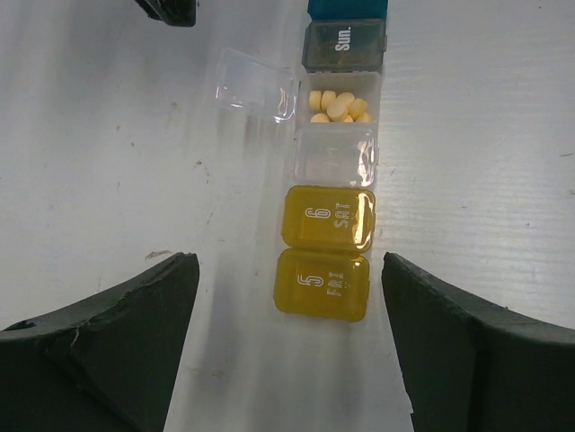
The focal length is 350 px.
left or right of the gripper, the grey box at (346, 45)? Right.
What is the depth gap between the gripper fingertips and the grey box at (346, 45), along the approach direction only? Round it. Write numbers in words. Nine centimetres.
